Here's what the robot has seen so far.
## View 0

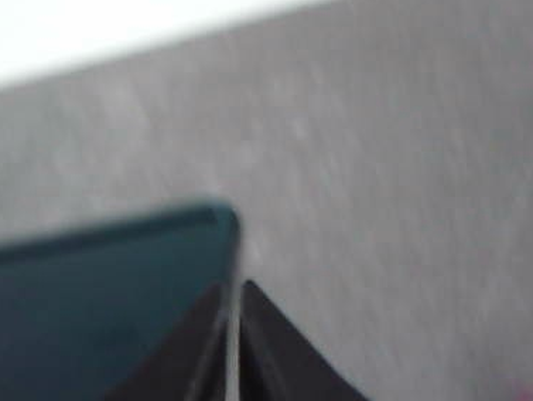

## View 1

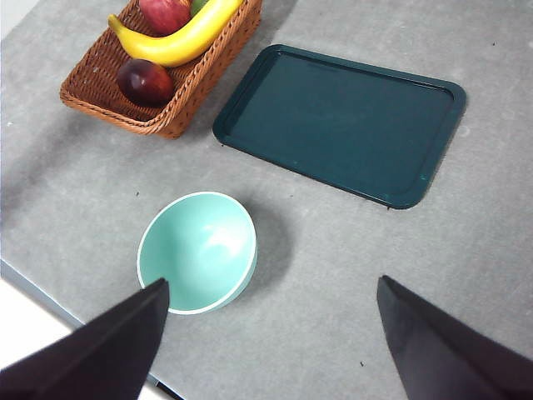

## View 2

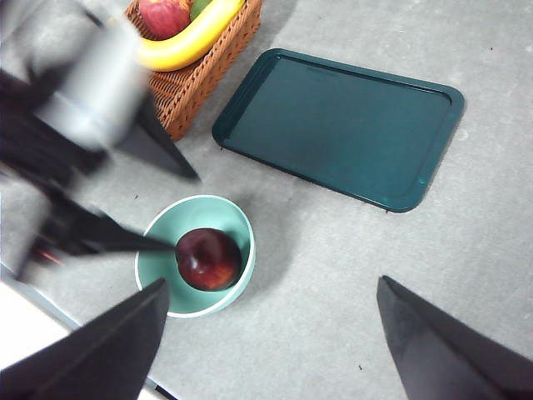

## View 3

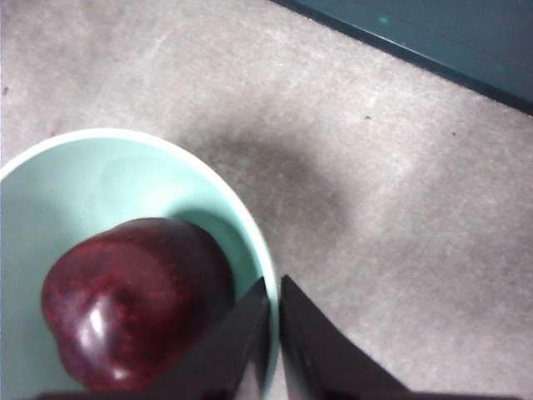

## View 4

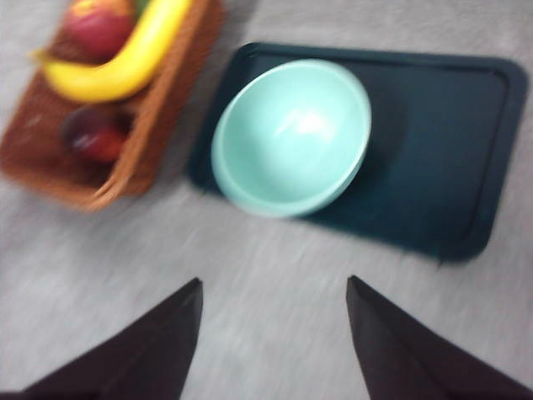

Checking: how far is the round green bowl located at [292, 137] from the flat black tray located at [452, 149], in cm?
13.0 centimetres
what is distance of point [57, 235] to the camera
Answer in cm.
42.5 centimetres
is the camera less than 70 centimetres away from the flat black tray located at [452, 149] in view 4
yep
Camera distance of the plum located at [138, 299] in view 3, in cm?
10.8 centimetres
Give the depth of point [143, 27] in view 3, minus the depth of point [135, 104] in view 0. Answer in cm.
-42.8 centimetres
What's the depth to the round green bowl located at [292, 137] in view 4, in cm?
33.9 centimetres
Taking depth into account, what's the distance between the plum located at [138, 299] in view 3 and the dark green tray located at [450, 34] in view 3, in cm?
15.2 centimetres
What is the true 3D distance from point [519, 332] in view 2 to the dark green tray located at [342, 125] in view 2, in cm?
26.5 centimetres
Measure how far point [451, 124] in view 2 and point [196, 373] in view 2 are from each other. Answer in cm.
36.3 centimetres
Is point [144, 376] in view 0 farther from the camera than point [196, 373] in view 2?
nope
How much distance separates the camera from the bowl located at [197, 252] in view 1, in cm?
40.5 centimetres
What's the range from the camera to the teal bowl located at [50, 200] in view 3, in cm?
13.9 centimetres
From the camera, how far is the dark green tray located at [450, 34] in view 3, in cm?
15.1 centimetres
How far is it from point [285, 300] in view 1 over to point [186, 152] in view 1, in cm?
23.0 centimetres
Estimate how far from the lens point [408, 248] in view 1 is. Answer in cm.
36.1 centimetres
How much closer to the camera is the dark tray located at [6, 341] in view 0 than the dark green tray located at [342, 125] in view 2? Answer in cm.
6.3 centimetres
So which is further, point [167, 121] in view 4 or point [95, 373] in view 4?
point [167, 121] in view 4
